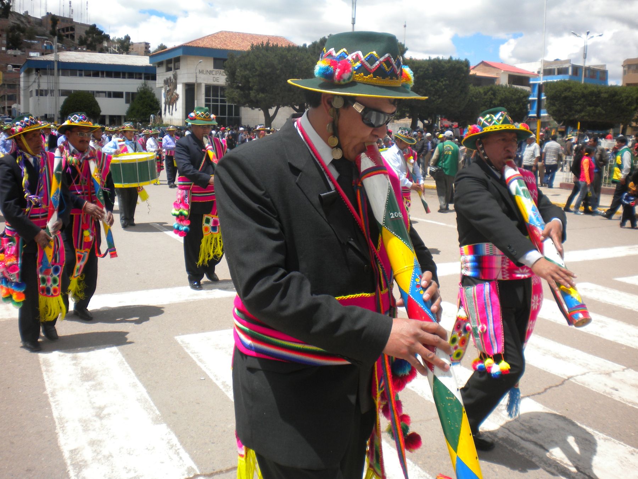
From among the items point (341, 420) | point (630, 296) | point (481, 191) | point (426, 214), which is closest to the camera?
point (341, 420)

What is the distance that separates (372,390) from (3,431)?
2.81 meters

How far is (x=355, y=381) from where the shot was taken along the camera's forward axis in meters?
2.01

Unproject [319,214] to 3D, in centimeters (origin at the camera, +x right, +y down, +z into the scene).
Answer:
(0, -8, 186)

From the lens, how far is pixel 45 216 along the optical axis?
5254 millimetres

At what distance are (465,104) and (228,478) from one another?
64.6 metres

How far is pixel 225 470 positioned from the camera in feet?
10.8

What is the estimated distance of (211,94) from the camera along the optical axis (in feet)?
233

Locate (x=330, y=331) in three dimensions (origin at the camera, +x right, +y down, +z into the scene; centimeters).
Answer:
(3, 26, 164)

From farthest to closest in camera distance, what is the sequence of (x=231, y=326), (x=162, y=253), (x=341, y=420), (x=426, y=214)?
(x=426, y=214) > (x=162, y=253) > (x=231, y=326) > (x=341, y=420)

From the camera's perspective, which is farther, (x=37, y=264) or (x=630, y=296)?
(x=630, y=296)

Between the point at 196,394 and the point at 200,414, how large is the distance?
1.06ft

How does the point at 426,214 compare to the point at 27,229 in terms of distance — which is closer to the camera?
the point at 27,229

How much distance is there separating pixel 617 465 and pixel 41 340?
16.0 ft

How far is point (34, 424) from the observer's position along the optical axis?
149 inches

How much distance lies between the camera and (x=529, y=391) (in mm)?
4465

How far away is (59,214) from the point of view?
17.8 ft

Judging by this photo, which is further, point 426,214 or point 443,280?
point 426,214

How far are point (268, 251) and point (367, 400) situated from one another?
759 millimetres

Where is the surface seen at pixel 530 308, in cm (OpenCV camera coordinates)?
(130, 42, 349)

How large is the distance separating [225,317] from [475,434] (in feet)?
10.6

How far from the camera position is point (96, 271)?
6.08 meters

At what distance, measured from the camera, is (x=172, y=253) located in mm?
9320
